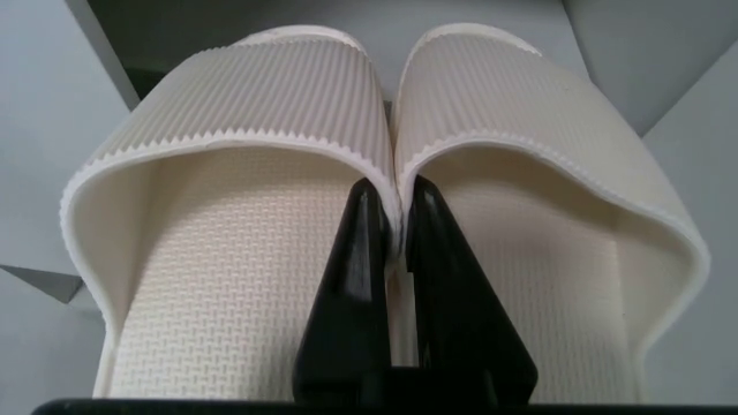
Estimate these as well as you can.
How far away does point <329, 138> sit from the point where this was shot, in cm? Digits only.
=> 10.4
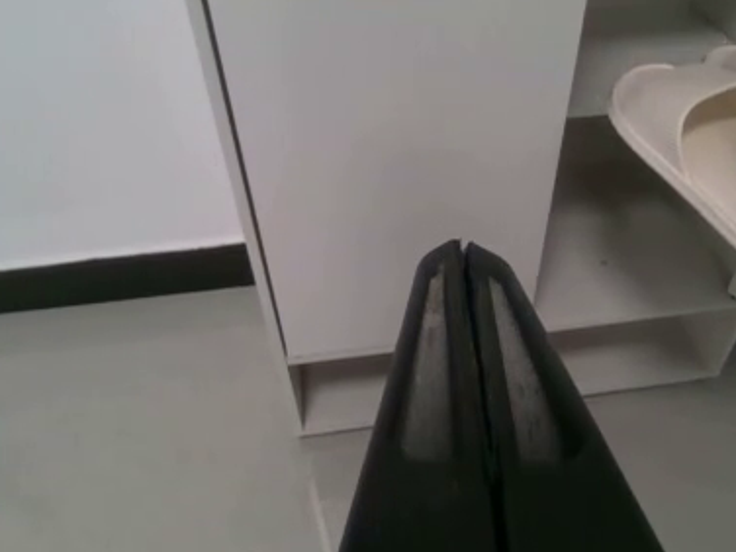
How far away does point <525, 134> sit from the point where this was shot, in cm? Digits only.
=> 52.1
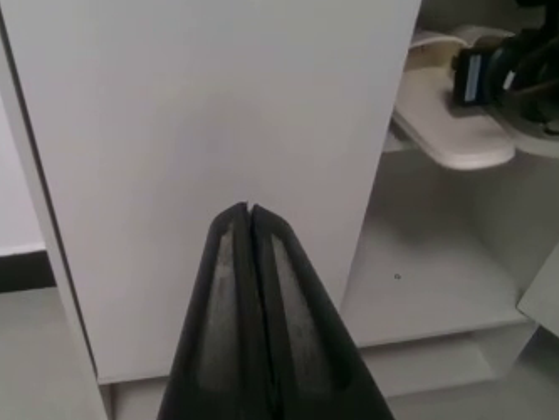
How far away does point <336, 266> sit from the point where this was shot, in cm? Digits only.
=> 52.7
